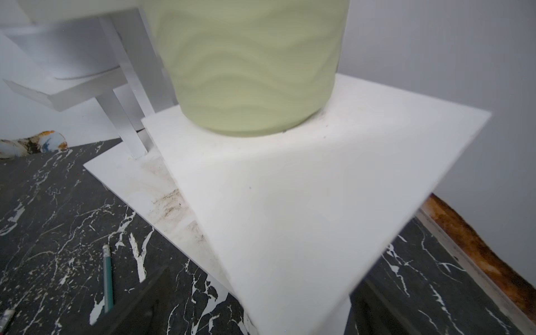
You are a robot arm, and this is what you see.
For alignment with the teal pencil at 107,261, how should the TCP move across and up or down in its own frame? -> Go 18.8 centimeters to the left and 10.6 centimeters down.
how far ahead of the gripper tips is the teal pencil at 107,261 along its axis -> Still 9.4 centimeters.
